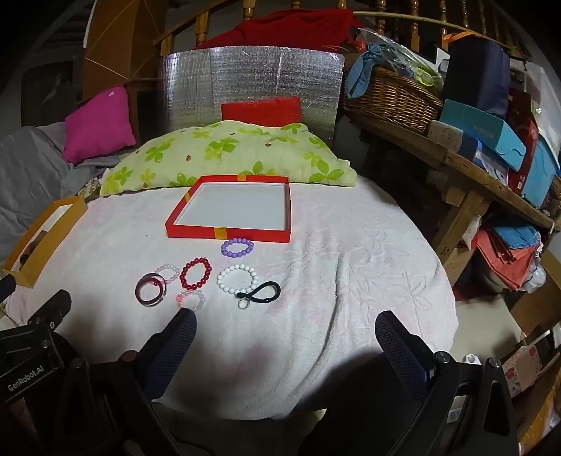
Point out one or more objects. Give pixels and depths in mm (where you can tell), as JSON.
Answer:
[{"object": "orange box", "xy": [38, 255]}, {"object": "wooden shelf", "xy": [473, 172]}, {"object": "empty red tray", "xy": [230, 233], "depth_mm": 413}, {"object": "black clasp", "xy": [258, 294], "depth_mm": 335}, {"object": "dark clear bangle", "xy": [151, 289]}]

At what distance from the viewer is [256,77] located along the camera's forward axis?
2.825 feet

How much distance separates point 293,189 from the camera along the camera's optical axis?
625 mm

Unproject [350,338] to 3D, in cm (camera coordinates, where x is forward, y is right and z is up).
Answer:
(29.9, 10.2, -13.9)

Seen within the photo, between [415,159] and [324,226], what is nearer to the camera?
[324,226]

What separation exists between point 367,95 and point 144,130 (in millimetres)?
1129

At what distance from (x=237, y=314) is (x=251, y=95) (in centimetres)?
110.6

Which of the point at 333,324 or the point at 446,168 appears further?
the point at 446,168

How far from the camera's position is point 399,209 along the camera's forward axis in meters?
0.631

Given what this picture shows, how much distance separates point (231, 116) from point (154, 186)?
61.9 centimetres

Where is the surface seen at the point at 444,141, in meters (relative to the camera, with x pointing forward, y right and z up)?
(0.527, 0.558, 0.370)

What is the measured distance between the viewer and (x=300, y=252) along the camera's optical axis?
416 mm

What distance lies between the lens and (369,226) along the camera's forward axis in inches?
20.43

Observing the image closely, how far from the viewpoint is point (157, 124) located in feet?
3.159

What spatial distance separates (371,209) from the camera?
0.593 m

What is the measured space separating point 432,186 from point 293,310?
844 mm

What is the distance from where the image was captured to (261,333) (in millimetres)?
292

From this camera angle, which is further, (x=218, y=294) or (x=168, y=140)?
(x=168, y=140)
